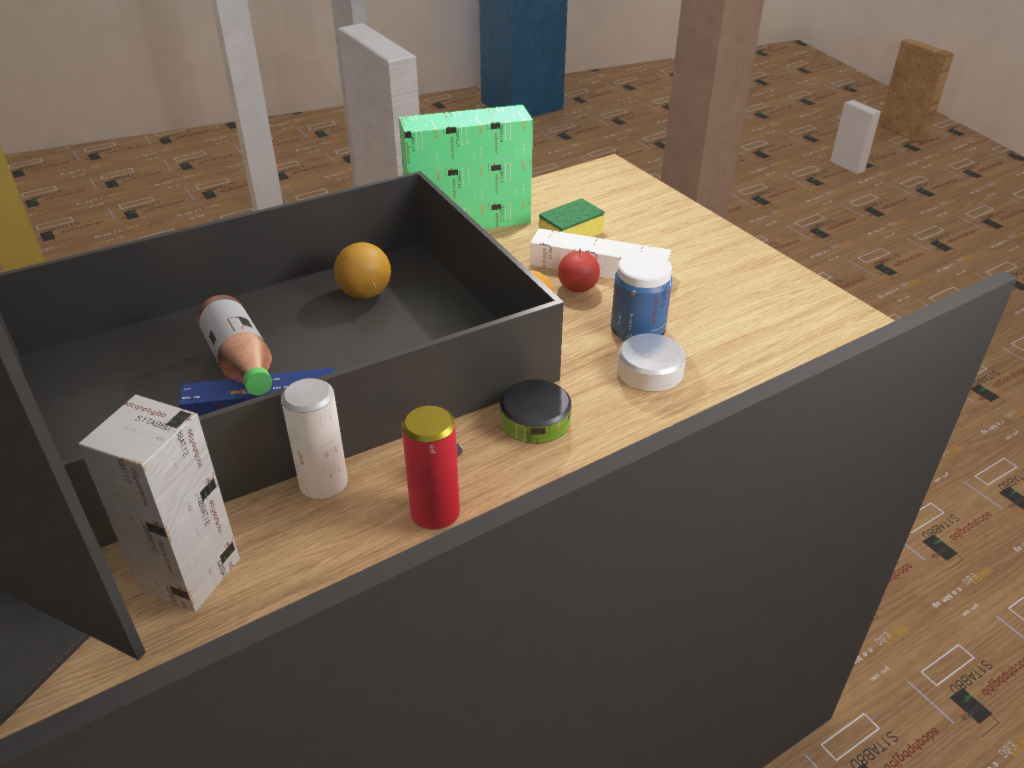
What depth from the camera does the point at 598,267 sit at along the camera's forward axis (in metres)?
1.274

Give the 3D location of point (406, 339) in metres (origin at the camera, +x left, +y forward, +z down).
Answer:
(0.142, 1.202, -0.060)

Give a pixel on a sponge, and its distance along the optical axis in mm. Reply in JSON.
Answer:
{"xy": [574, 219], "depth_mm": 1385}

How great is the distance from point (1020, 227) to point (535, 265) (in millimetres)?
2570

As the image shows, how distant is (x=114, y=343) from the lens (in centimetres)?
119.4

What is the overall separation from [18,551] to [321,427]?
0.312 m

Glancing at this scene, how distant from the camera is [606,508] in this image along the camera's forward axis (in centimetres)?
85.1

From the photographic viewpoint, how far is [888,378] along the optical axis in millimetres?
1035

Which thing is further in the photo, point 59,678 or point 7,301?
point 7,301

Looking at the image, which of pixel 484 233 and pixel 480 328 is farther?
pixel 484 233

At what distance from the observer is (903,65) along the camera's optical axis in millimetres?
3657

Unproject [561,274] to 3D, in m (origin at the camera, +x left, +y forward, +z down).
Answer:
(-0.071, 1.273, -0.156)

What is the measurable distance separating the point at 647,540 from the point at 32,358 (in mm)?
828

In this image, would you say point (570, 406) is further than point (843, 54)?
No

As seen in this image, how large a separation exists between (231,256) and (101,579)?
27.83 inches

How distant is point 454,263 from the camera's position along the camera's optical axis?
4.301ft

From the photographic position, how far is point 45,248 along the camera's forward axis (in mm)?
3051

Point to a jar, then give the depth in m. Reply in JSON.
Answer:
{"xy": [641, 295], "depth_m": 1.144}

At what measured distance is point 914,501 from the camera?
130.7 centimetres
